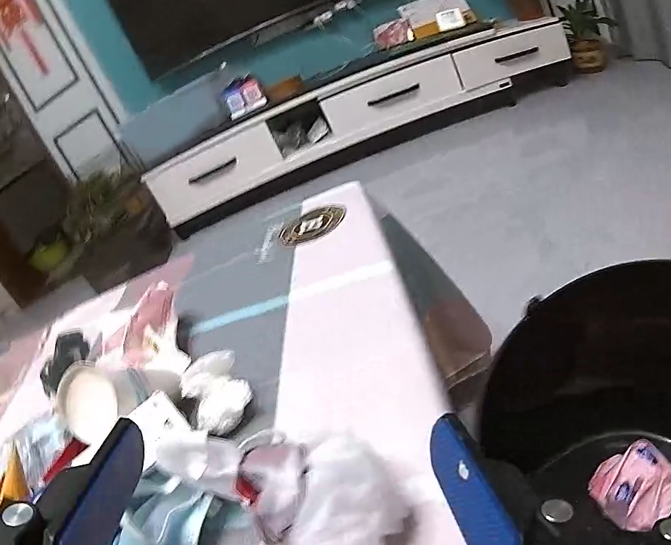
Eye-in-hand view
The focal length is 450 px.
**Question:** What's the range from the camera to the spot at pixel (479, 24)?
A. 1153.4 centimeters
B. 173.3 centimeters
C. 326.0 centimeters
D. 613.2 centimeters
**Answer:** B

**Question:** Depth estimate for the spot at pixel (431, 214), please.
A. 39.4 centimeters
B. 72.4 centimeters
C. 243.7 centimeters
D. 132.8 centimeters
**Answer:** D

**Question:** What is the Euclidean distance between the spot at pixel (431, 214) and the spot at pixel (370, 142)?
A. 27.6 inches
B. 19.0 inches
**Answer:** A

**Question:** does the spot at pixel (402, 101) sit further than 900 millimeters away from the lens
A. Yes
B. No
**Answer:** A

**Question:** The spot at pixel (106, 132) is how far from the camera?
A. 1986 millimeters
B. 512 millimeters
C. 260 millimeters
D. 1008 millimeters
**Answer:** A

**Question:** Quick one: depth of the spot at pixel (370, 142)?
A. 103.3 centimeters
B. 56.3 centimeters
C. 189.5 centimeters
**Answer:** C

